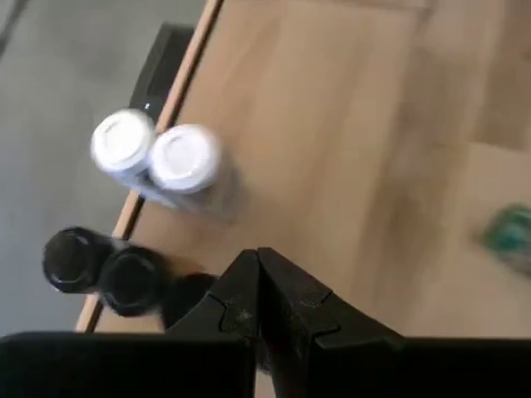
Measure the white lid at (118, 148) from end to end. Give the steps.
Real span ~ 4.6 cm
Endpoints: (112, 172), (131, 109)
Span in pixels = sqrt((131 - 112)**2 + (172 - 109)**2) = 66 px
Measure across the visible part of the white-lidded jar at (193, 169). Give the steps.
Real span ~ 5.9 cm
Endpoints: (193, 125), (193, 210)
Span in pixels = 210 - 125 = 85 px
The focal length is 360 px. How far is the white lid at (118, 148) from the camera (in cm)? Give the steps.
Depth = focal length * real span / span in pixels = 360 * 4.6 / 66 = 25.1 cm
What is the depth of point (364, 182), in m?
0.302
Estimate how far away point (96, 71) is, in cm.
148.6
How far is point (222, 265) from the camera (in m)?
0.312
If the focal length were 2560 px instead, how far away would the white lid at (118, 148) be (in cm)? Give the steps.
Depth = focal length * real span / span in pixels = 2560 * 4.6 / 66 = 178.4 cm
